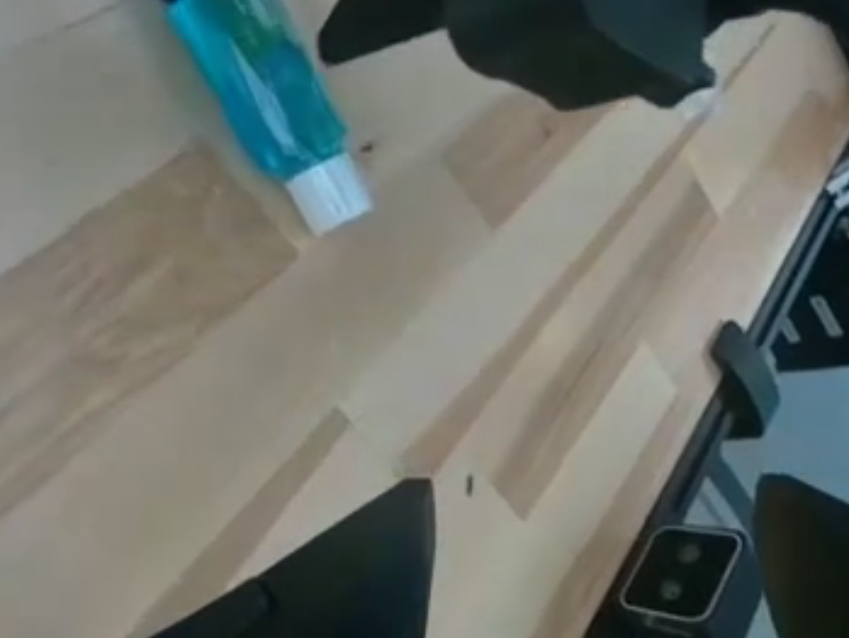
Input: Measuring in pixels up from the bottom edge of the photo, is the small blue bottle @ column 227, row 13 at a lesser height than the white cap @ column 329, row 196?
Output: no
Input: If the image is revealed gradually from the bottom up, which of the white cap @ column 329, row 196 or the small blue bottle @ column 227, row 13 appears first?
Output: the white cap
